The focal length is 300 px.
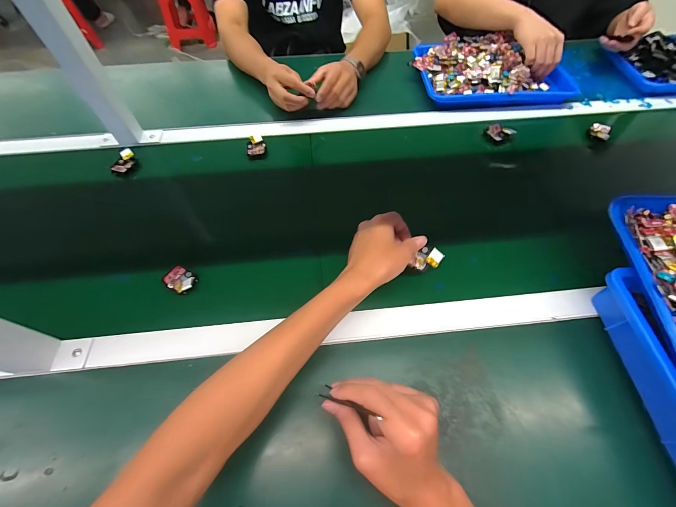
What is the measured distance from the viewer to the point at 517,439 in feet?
1.096

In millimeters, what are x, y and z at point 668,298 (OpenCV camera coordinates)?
(359, 49, 323)

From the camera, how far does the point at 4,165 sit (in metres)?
0.625

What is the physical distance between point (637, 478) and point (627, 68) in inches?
34.32

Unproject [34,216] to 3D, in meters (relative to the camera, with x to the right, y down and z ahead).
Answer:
(-0.682, -0.084, 0.670)

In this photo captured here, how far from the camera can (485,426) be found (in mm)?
339

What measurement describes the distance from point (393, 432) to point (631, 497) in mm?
273

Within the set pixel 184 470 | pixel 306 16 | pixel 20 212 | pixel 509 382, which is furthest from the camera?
pixel 306 16

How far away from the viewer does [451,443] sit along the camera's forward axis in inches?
13.06

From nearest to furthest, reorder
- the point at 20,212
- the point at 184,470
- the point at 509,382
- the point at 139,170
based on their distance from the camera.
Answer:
the point at 184,470 < the point at 509,382 < the point at 139,170 < the point at 20,212

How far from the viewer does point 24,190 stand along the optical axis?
2.154 feet

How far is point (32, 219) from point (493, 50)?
3.624 ft

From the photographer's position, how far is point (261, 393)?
271 millimetres

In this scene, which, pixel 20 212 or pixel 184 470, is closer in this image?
pixel 184 470

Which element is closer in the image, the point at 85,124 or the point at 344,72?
the point at 344,72

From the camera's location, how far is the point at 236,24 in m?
0.742

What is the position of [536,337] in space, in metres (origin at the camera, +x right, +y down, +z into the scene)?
(0.258, 0.109, 0.386)

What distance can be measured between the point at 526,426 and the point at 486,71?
700 mm

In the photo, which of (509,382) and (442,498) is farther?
(509,382)

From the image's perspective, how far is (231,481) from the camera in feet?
1.139

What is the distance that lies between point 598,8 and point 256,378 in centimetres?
127.8

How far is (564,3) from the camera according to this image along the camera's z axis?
859mm

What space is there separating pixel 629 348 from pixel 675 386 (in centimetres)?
5.6
